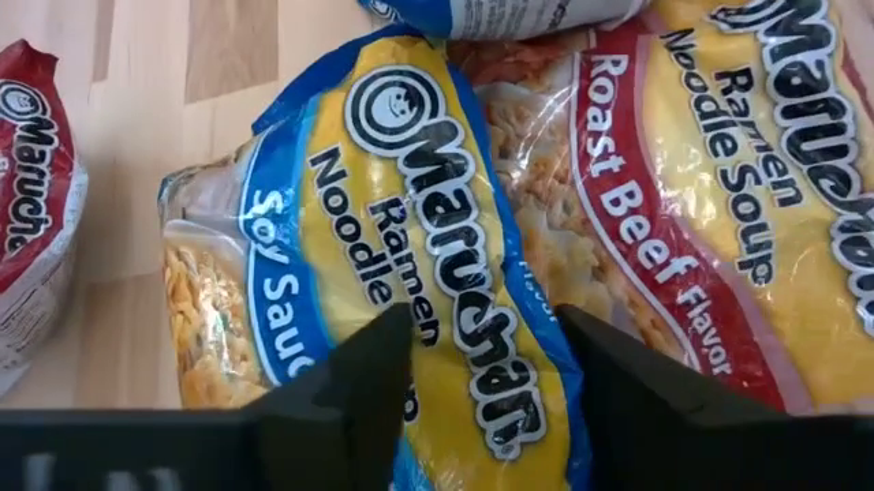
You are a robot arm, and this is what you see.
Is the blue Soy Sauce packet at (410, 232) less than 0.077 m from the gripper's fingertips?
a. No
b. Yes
b.
